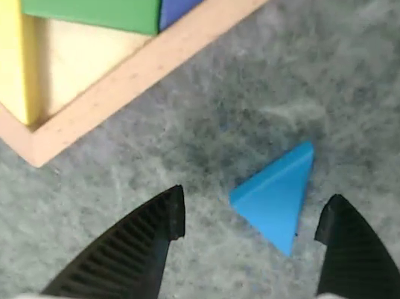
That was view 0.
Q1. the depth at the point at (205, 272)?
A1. 149mm

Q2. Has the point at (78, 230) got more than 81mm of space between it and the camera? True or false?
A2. True

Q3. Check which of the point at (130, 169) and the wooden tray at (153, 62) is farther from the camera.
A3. The point at (130, 169)

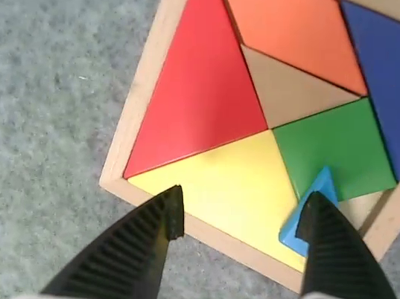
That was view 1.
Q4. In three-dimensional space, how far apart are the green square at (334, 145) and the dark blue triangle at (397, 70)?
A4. 36mm

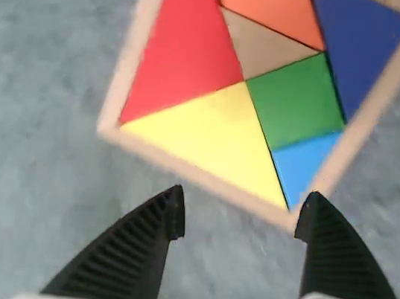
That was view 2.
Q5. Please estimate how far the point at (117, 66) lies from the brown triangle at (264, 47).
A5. 83mm

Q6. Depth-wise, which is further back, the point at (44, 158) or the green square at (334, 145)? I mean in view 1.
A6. The point at (44, 158)

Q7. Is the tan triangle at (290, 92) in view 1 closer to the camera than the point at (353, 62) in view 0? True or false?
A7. False

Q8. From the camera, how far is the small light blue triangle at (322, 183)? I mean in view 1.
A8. 139mm

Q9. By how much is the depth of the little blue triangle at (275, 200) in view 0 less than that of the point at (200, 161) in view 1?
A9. 41mm

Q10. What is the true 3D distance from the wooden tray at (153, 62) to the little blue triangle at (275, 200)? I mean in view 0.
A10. 64mm

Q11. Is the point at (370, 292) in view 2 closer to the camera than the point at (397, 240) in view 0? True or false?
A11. True

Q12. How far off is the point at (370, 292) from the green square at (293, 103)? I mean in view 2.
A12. 108mm

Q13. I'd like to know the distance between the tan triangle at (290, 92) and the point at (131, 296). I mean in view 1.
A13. 99mm

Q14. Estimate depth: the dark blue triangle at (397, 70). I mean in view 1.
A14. 127mm

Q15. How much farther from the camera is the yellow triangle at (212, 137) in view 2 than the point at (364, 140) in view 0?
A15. 70mm

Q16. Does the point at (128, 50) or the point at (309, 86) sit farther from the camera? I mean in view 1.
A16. The point at (128, 50)

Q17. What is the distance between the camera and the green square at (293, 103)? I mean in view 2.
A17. 172mm

